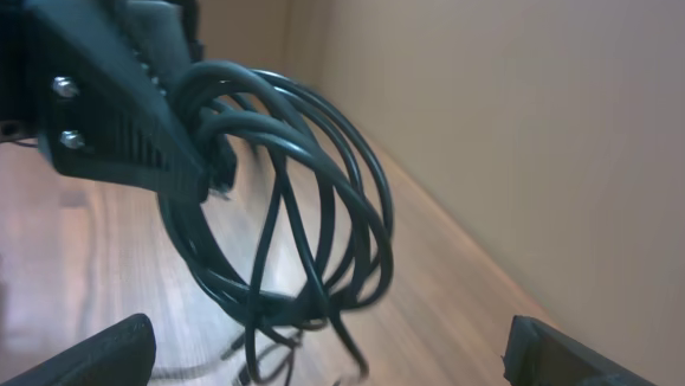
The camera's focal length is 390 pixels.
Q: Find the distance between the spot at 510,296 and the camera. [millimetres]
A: 648 mm
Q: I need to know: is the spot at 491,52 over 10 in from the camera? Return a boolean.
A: true
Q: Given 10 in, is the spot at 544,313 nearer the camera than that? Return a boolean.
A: false
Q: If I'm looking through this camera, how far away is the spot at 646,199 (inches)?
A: 20 in
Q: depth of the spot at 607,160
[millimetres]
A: 526 mm
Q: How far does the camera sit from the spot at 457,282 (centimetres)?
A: 65 cm
